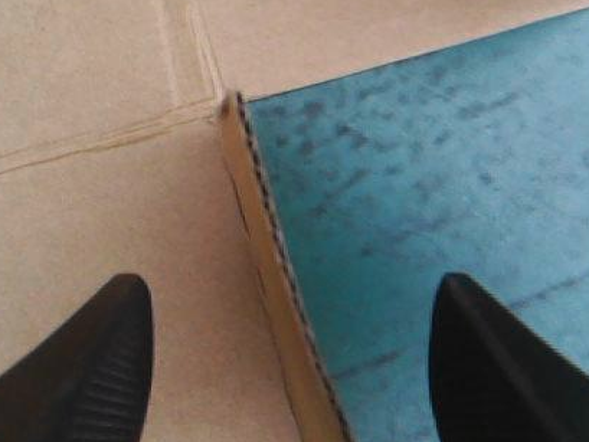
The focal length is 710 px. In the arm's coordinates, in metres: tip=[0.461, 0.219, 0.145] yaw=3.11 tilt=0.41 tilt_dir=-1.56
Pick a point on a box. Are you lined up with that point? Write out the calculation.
Box: at (42, 23)
Spot straight below the gripper: (287, 275)
Offset right in the image ≈ -0.067 m
Offset up in the image ≈ 0.064 m
Image right, in the arm's axes = (cos(yaw), sin(yaw)) = (cos(3.11), sin(3.11)) = (-1.000, 0.032)
Image up, in the arm's axes = (-sin(yaw), cos(yaw)) = (-0.032, -1.000)
Move = offset right · image right + offset up · image up = -0.067 · (-1.000, 0.032) + 0.064 · (-0.032, -1.000) = (0.065, -0.066) m
Goal = tip + move = (0.461, 0.219) + (0.065, -0.066) = (0.526, 0.153) m
Distance to move = √(0.065² + (-0.066)²) = 0.093 m
Lined up (within 0.02 m)? 0.093 ≥ 0.02, so no
